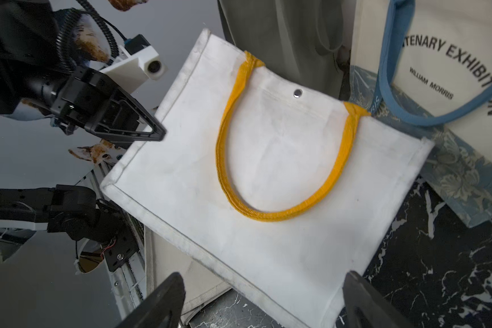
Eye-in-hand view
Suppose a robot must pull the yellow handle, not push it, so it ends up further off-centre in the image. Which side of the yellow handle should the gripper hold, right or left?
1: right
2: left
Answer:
1
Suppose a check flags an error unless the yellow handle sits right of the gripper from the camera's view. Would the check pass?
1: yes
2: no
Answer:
1
